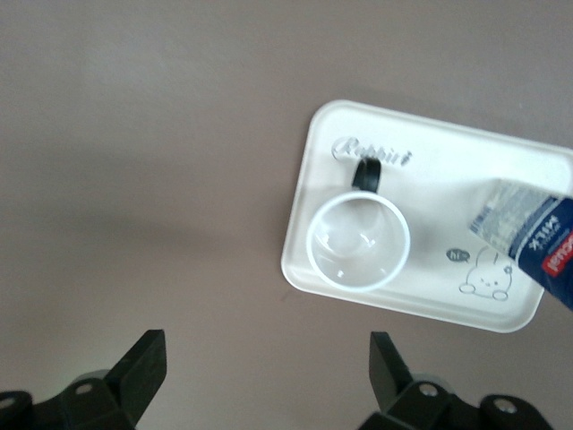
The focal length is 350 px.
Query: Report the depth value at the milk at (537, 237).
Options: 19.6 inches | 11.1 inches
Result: 11.1 inches
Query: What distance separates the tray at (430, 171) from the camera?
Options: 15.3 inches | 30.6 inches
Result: 15.3 inches
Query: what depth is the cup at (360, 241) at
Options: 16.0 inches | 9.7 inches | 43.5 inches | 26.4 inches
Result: 16.0 inches
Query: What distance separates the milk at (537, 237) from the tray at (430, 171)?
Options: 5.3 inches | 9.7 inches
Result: 5.3 inches
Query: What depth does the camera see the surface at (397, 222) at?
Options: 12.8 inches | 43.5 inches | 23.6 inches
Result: 12.8 inches
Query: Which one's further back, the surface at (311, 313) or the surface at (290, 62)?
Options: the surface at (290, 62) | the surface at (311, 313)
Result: the surface at (311, 313)
